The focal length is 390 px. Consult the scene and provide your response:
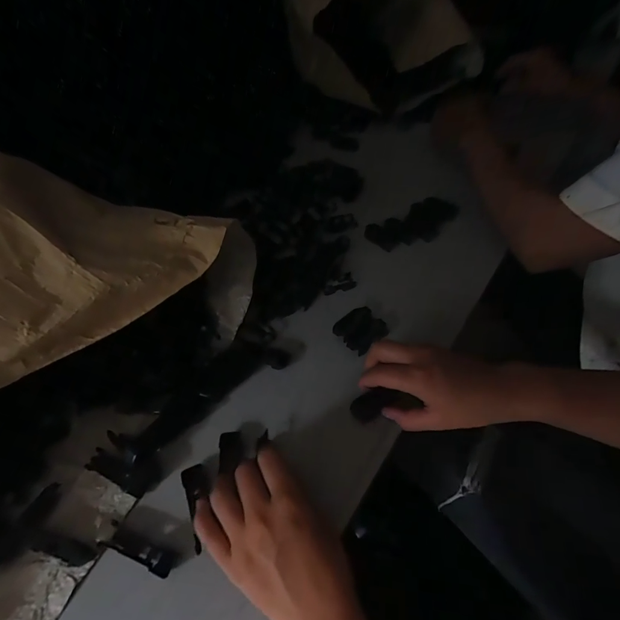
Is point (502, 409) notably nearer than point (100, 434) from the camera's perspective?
Yes

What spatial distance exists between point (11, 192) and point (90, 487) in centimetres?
26.0

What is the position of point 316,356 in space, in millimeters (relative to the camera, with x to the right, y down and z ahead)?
(7, 50, 419)

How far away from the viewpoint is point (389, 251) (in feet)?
1.72

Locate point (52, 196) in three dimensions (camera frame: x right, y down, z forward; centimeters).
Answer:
(-22.9, -10.1, 34.5)

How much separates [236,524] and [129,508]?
0.13 meters

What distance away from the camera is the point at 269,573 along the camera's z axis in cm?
25.6

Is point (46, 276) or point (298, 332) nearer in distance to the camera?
point (46, 276)

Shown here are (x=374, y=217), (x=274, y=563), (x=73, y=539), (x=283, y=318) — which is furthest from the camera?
(x=374, y=217)

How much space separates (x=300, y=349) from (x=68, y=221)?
24.7 centimetres

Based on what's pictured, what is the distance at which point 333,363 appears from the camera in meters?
0.41

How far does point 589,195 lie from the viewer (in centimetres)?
37.3

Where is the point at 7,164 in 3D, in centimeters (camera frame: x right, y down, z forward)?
(-26.4, -12.7, 33.9)

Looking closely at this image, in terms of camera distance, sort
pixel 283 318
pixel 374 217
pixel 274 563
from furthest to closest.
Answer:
1. pixel 374 217
2. pixel 283 318
3. pixel 274 563

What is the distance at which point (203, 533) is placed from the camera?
10.81 inches

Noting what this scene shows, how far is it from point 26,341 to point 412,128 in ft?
2.24

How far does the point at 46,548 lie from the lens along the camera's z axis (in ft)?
1.02

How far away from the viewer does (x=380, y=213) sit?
1.769ft

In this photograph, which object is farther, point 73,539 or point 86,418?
point 86,418

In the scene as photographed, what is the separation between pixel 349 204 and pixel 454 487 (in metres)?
0.40

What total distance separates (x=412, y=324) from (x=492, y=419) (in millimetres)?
150

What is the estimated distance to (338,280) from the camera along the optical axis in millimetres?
486

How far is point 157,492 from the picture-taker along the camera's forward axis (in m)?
0.35
